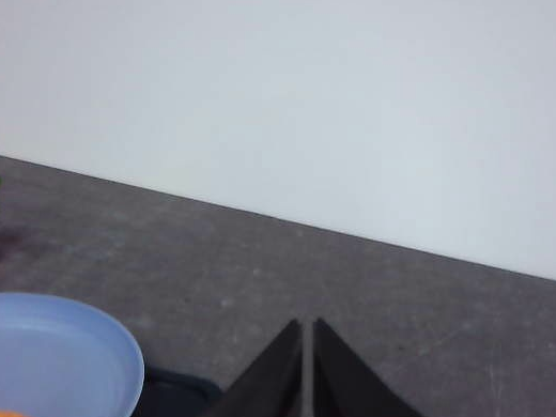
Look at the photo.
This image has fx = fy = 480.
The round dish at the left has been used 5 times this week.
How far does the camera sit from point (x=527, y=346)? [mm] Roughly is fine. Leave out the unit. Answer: 542
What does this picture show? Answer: A light blue round dish and part of a black object sit on a dark grey surface in front of a plain white wall, with a dark blurry shape at the bottom edge.
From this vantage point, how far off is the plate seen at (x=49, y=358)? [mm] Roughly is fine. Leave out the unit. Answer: 380
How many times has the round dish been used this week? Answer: 5 times.
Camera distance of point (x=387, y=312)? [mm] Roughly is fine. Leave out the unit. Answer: 557
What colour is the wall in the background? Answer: White.
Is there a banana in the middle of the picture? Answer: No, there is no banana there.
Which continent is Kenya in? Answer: Kenya is in Africa.
